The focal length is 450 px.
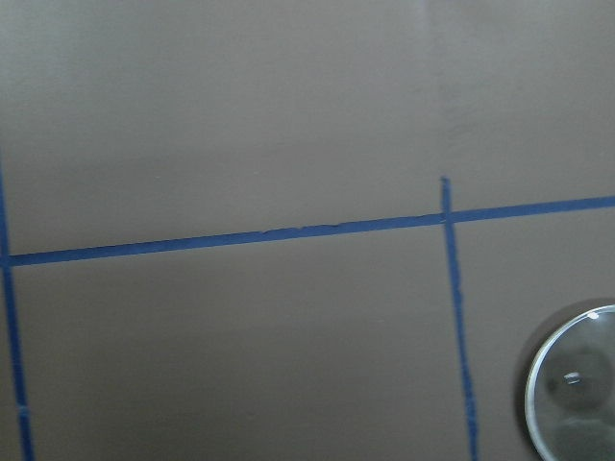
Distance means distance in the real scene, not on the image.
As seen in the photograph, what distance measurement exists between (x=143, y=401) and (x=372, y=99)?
0.342 m

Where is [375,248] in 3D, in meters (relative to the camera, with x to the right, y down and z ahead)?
(0.061, 0.014, 0.403)

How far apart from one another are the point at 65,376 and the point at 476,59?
1.537 ft

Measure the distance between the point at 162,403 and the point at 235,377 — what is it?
0.070 meters

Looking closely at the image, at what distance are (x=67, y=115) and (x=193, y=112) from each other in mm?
115

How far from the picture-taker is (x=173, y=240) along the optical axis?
1.324ft

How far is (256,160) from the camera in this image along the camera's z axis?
0.404m

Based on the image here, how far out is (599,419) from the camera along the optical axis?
0.399 meters

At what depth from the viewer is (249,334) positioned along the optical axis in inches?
15.85

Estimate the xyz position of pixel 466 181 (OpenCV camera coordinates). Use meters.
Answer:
(0.143, -0.047, 0.402)

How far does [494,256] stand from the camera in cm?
40.2

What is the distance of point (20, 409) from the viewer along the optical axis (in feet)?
1.322

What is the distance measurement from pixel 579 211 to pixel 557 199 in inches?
0.90

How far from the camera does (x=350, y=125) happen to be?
403mm

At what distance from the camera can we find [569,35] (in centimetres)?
40.2

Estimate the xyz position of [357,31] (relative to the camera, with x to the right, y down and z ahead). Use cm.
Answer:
(4.5, -18.3, 40.4)

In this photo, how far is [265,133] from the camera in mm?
404

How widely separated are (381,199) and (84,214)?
26.9cm
